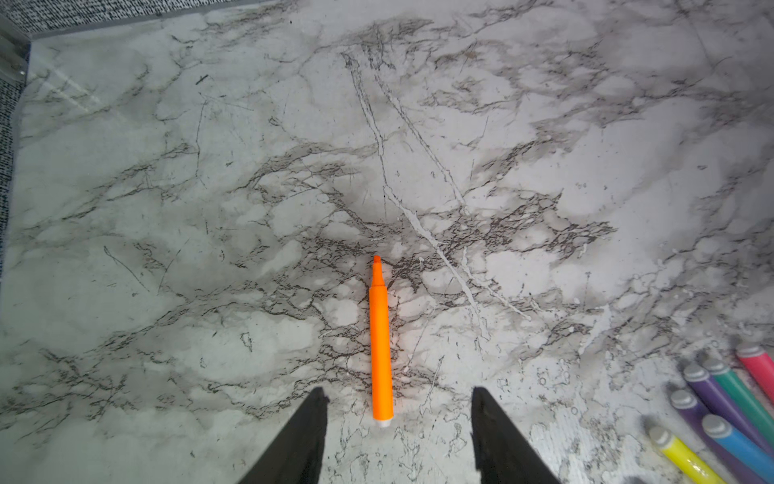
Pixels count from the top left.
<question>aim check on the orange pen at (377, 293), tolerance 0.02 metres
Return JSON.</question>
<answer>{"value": false}</answer>
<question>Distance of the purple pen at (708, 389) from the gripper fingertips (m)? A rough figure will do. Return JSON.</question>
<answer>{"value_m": 0.27}</answer>
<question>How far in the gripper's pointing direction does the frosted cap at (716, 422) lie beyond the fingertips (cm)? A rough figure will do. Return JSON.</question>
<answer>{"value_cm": 6}</answer>
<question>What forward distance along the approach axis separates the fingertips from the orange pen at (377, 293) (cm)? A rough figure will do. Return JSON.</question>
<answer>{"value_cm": 12}</answer>
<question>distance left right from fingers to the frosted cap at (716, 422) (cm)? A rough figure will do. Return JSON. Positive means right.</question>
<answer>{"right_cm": 23}</answer>
